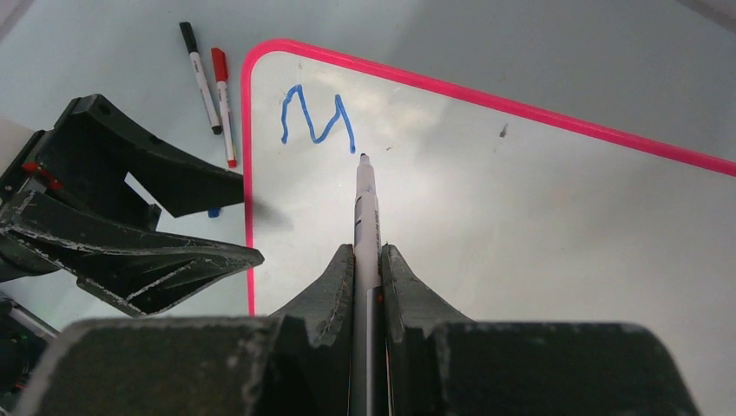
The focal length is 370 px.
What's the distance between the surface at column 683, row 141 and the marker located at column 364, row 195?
45.6 cm

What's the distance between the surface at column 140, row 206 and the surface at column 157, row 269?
5.6 cm

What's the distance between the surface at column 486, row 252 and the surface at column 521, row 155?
7.7 cm

